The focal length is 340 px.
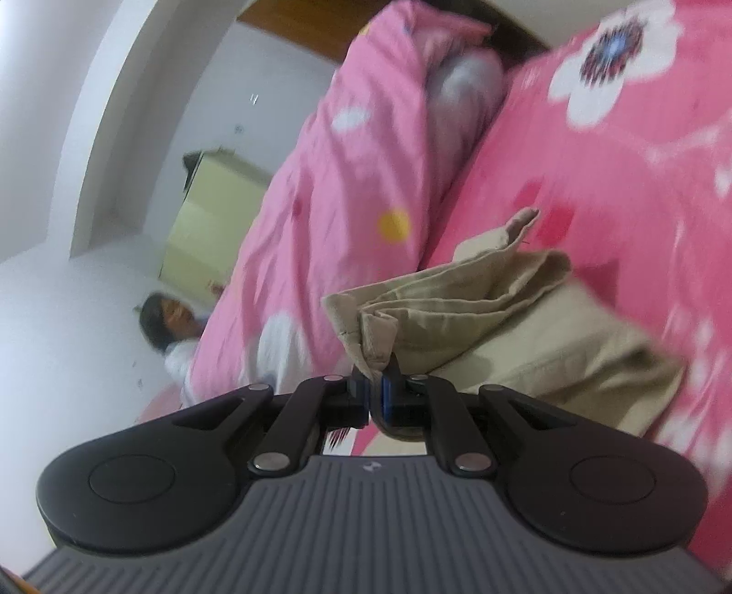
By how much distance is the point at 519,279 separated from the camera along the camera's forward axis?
16.3 centimetres

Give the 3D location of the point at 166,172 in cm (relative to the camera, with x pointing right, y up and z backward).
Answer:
(-179.6, 100.1, -252.7)

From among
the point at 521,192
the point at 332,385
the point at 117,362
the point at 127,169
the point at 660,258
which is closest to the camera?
the point at 332,385

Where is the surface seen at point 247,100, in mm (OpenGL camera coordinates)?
(-966, 1461, -2301)

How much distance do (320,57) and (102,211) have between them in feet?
7.230

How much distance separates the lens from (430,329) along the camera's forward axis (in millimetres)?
156

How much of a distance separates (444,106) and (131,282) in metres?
2.681

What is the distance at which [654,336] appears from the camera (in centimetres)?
11.6

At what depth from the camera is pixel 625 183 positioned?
0.603ft

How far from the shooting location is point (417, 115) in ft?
1.745

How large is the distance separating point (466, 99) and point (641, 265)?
1.684 ft

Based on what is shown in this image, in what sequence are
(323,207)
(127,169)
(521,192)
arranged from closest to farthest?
(521,192)
(323,207)
(127,169)

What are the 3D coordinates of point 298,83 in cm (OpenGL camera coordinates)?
(-54.1, 153.4, -224.4)

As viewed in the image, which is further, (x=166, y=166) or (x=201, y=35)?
(x=166, y=166)

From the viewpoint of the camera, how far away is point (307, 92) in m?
2.283

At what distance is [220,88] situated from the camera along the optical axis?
2.245 meters

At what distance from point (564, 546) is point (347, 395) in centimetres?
7.3

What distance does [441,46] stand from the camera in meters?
0.563

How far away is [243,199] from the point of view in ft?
7.533

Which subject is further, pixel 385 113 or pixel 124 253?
pixel 124 253

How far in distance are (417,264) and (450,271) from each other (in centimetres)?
35.2

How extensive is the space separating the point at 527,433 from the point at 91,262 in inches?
119.75

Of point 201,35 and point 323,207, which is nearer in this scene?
point 323,207
